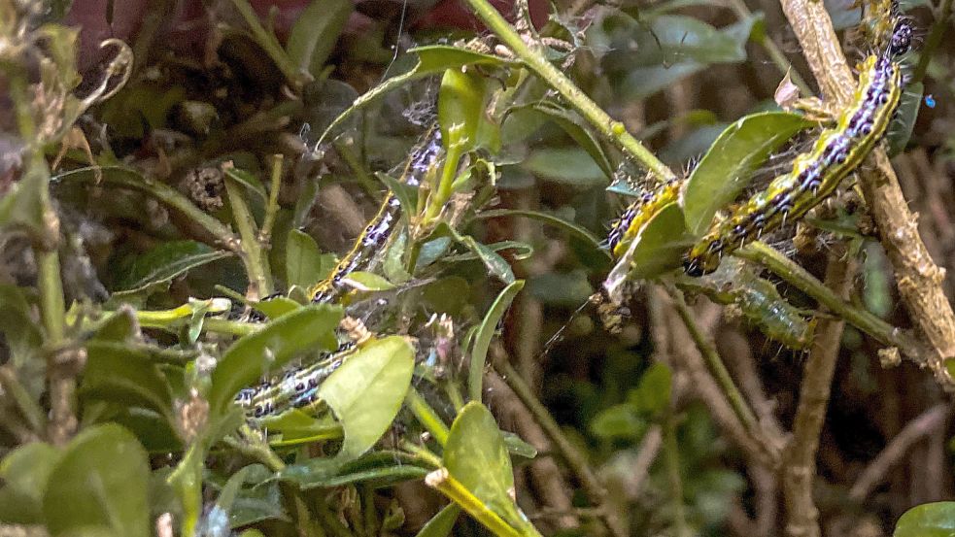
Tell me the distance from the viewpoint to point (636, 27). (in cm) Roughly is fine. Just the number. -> 17
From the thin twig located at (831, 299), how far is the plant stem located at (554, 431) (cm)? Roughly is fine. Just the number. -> 5
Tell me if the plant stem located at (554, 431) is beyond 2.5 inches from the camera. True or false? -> true
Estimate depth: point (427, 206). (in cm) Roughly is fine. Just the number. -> 11
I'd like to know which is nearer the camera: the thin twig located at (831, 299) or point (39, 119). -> point (39, 119)
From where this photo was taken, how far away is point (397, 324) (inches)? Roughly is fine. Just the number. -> 5
